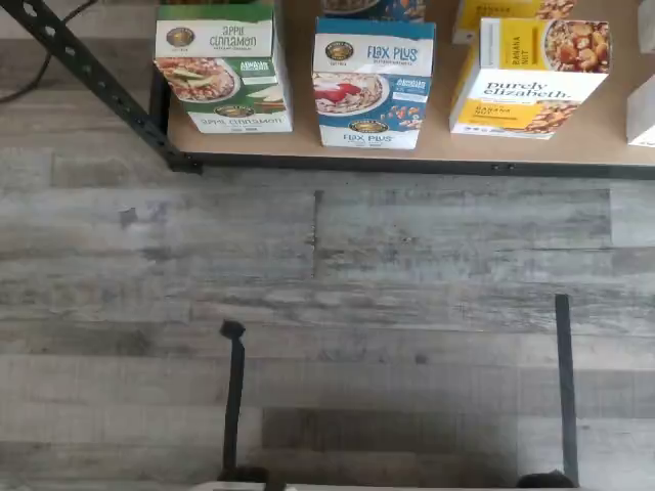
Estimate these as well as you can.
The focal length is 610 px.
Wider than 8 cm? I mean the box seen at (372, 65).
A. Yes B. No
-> A
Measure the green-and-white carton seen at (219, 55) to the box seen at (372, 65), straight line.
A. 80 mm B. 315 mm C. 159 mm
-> C
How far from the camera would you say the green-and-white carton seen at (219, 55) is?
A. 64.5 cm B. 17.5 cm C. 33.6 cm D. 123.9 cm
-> A
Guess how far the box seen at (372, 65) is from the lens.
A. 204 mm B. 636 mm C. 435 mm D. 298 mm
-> B
